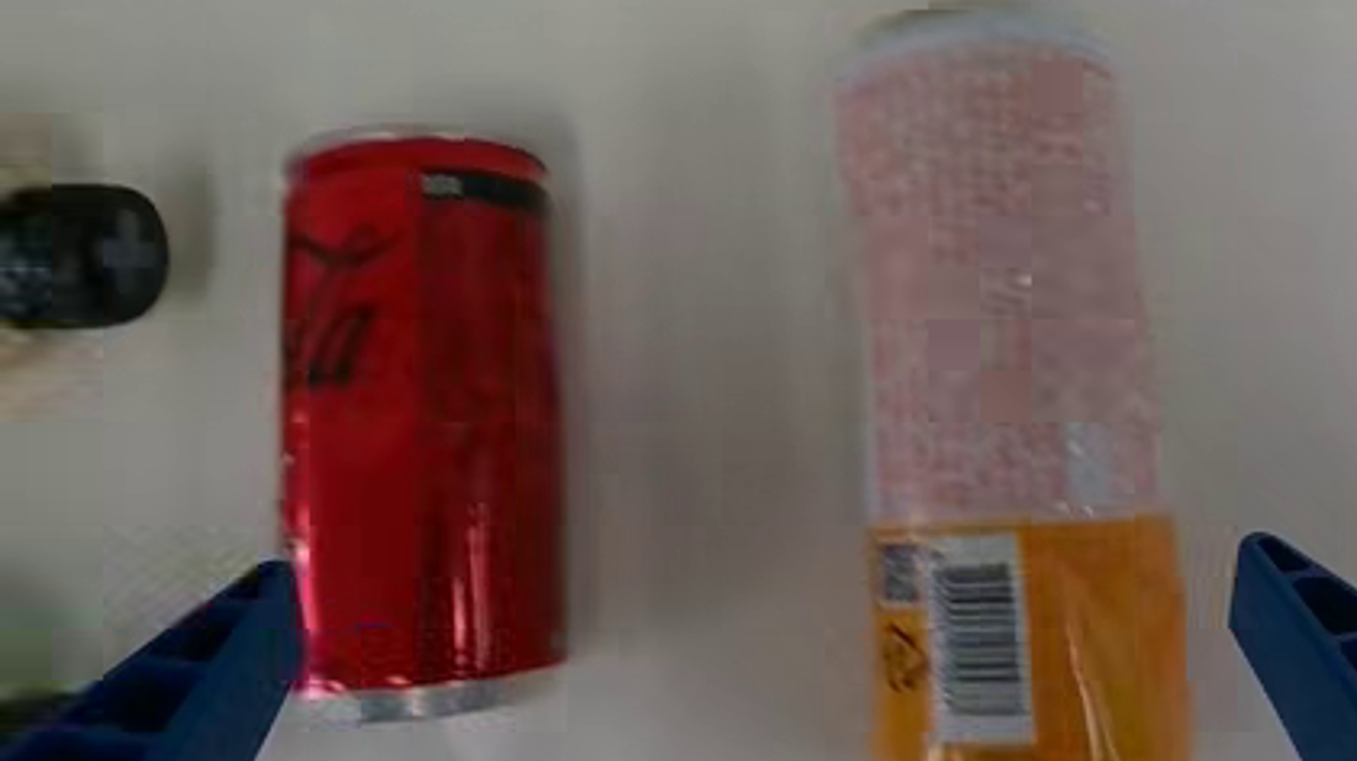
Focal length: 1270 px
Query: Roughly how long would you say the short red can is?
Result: 9.8 cm
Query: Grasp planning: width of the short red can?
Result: 5.0 cm
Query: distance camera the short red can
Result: 21.8 cm
